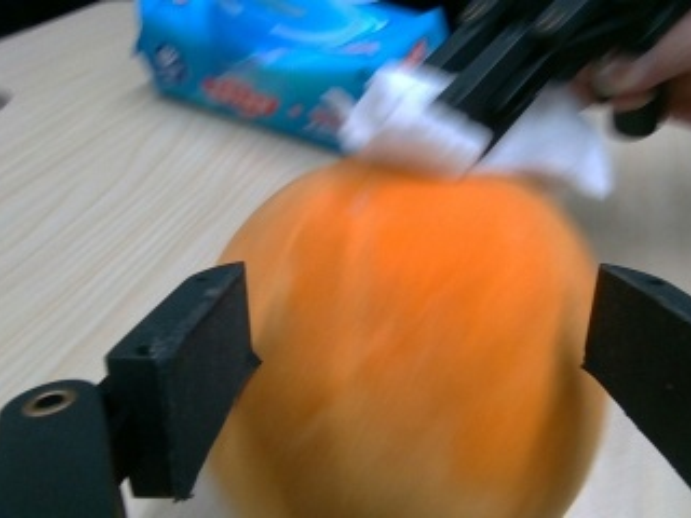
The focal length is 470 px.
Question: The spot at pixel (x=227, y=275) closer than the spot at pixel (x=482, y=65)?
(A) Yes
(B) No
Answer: (A) Yes

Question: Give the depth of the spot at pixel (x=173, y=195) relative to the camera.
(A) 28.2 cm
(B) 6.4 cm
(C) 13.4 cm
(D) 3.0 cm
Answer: (A) 28.2 cm

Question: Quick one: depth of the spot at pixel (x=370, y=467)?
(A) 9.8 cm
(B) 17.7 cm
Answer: (A) 9.8 cm

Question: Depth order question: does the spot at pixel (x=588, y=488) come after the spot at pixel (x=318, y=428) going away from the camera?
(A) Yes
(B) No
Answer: (A) Yes

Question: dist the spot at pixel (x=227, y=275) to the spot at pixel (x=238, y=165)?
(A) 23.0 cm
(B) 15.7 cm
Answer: (A) 23.0 cm

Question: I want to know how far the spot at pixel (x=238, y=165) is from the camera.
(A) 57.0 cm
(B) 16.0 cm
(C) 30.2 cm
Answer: (C) 30.2 cm

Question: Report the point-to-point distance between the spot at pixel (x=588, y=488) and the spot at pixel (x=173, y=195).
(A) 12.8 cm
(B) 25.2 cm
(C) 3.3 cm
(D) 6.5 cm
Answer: (B) 25.2 cm

